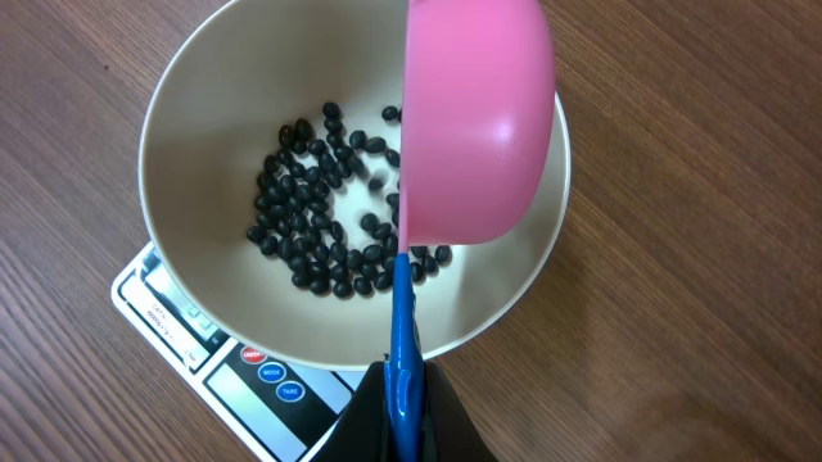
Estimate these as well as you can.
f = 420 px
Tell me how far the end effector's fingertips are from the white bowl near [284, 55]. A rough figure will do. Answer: 170 millimetres
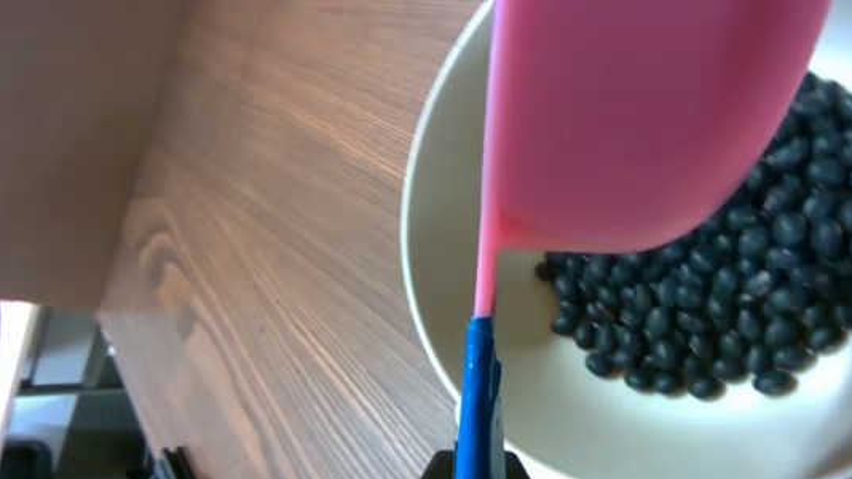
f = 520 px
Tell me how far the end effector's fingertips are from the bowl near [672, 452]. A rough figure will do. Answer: 71 millimetres
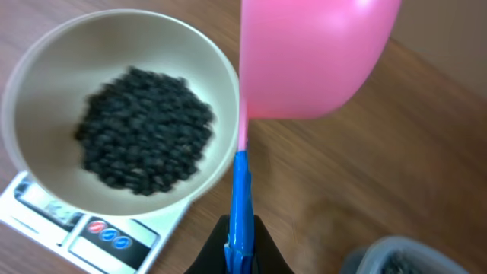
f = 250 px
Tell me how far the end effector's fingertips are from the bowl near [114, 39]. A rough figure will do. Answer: 204 millimetres
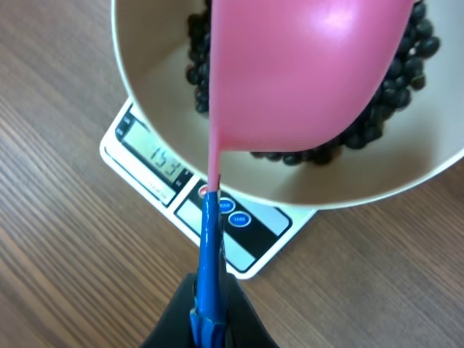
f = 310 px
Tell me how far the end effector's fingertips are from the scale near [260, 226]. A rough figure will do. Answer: 124 millimetres
